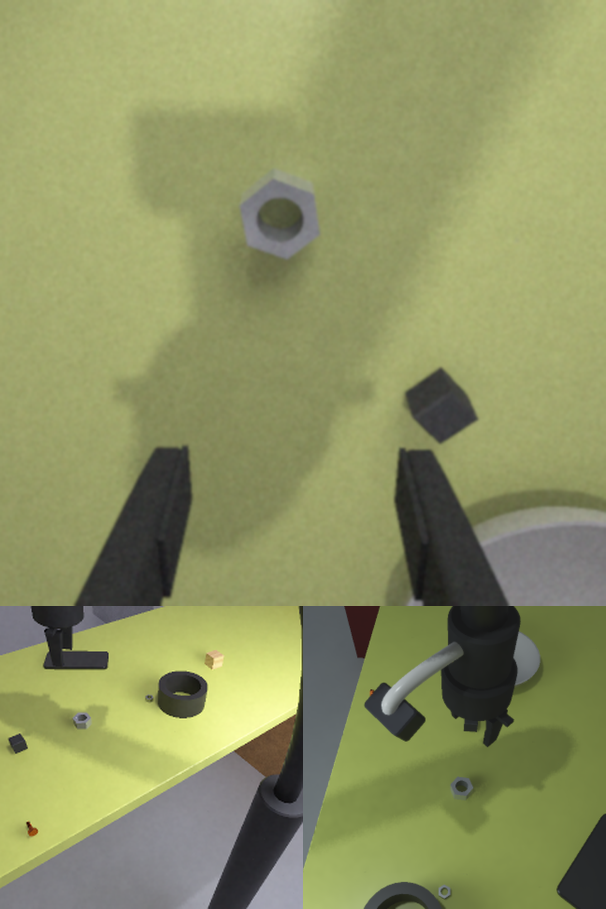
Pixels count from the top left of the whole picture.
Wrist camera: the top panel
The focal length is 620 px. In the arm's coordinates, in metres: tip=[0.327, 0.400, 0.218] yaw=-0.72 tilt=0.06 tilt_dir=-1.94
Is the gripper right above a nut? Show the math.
Nut: at (271, 234)
Going straight down, the gripper lands at: (289, 252)
Gap right in the image ≈ -0.007 m
Gap up in the image ≈ 0.005 m
Image right, in the arm's axes = (cos(yaw), sin(yaw)) = (cos(-0.72), sin(-0.72)) = (0.752, -0.659)
Image up, in the arm's axes = (-sin(yaw), cos(yaw)) = (0.659, 0.752)
Move = gap right * image right + gap up * image up = -0.007 * (0.752, -0.659) + 0.005 * (0.659, 0.752) = (-0.002, 0.008) m
New position = tip + move = (0.327, 0.400) + (-0.002, 0.008) = (0.325, 0.408) m
Length of the move = sqrt((-0.002)^2 + 0.008^2) = 0.008 m
Lined up (within 0.02 m)? 0.008 < 0.02, so yes
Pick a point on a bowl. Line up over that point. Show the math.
Bowl: at (583, 561)
Going straight down, the gripper lands at: (289, 252)
Gap right in the image ≈ 0.184 m
Gap up in the image ≈ -0.213 m
Image right, in the arm's axes = (cos(yaw), sin(yaw)) = (cos(-0.72), sin(-0.72)) = (0.752, -0.659)
Image up, in the arm's axes = (-sin(yaw), cos(yaw)) = (0.659, 0.752)
Move = gap right * image right + gap up * image up = 0.184 * (0.752, -0.659) + (-0.213) * (0.659, 0.752) = (-0.002, -0.281) m
New position = tip + move = (0.327, 0.400) + (-0.002, -0.281) = (0.325, 0.119) m
Length of the move = sqrt((-0.002)^2 + (-0.281)^2) = 0.281 m
Lined up before the move (within 0.02 m)? 0.281 >= 0.02, so no
